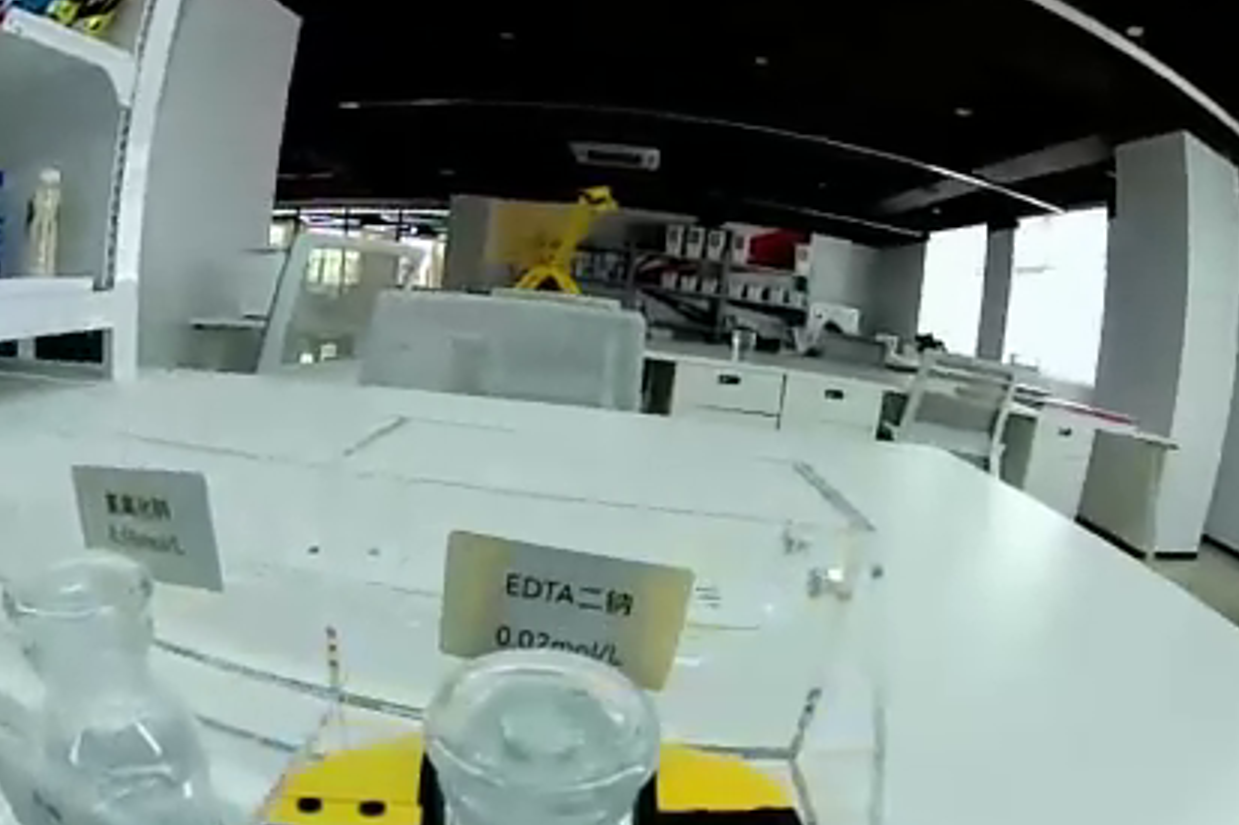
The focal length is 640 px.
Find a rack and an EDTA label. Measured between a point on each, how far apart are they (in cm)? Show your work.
Rack: at (832, 619), depth ≈ 13.6 cm
EDTA label: at (565, 607), depth ≈ 12.5 cm
Gap across the image ≈ 6.5 cm
Depth gap = 13.6 - 12.5 = 1.1 cm
Total distance = √(gap across the image² + depth gap²) = √(6.5² + 1.1²) = 6.6 cm
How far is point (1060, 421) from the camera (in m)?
2.04
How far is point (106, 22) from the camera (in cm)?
68.9
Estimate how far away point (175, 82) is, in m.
2.18
